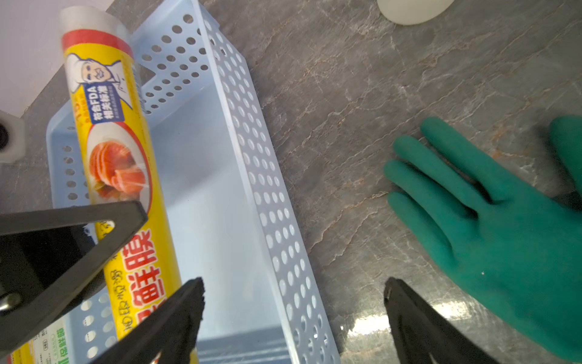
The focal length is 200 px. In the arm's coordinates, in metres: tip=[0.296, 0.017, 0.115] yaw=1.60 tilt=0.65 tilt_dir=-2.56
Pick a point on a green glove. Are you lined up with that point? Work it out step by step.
Green glove: pixel (503, 220)
Spot straight below the gripper: (334, 245)
Error right in the picture: about 0.113 m
Error up in the picture: about 0.029 m
Picture right, in the arm's axes = (cos(yaw), sin(yaw)) = (cos(1.60), sin(1.60)) = (-0.029, 1.000)
Picture up, in the arm's axes = (-sin(yaw), cos(yaw)) = (-1.000, -0.029)
Move = error right * picture right + error up * picture up = 0.113 * (-0.029, 1.000) + 0.029 * (-1.000, -0.029) = (-0.032, 0.112) m
New position = tip + move = (0.296, 0.017) + (-0.032, 0.112) = (0.264, 0.129) m
Length of the move = sqrt((-0.032)^2 + 0.112^2) = 0.116 m
Lined up (within 0.02 m)? 0.116 >= 0.02, so no
